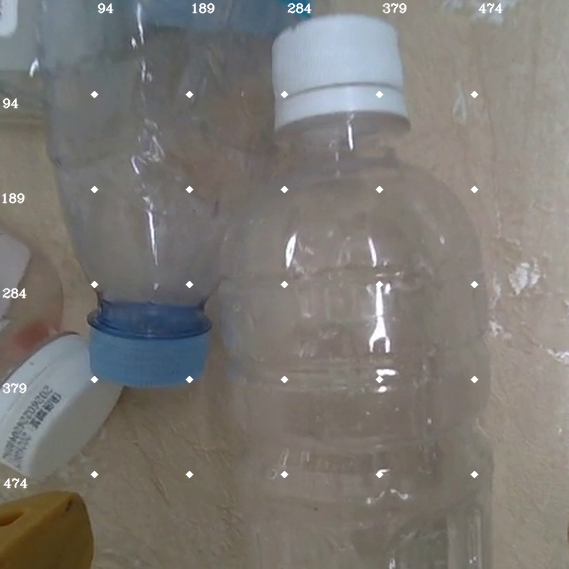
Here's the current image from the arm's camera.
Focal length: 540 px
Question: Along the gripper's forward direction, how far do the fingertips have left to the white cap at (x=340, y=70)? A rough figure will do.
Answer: 53 mm

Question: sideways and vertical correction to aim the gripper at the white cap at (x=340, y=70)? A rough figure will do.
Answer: Right 3 mm and up 68 mm

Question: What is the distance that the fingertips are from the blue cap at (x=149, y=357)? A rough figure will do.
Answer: 68 mm

